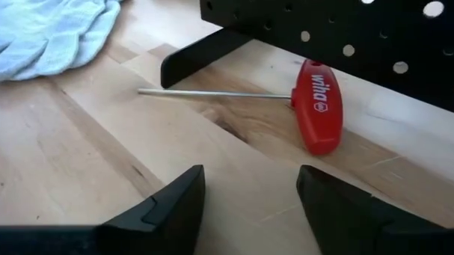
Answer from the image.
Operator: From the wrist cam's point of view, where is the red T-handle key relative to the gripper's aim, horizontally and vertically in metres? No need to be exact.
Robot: Move the gripper 0.03m to the right and 0.03m up.
